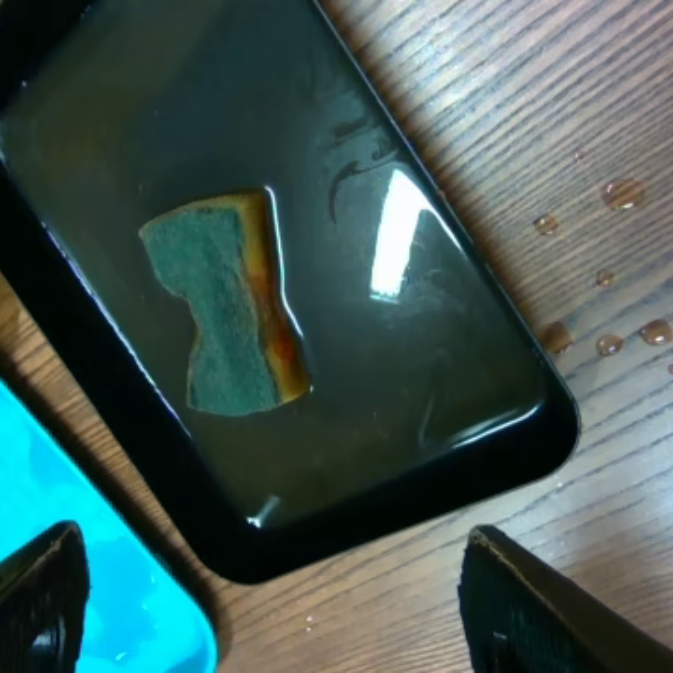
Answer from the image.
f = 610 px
the sponge at <208, 242> lateral side relative to the gripper: Left.
sideways offset of the black tray at <120, 109> from fingertips: Left by 71 millimeters.
the black tray at <120, 109> depth along approach from the gripper tips: 224 millimeters.
gripper advance to level with the sponge at <208, 242>: 176 millimeters.
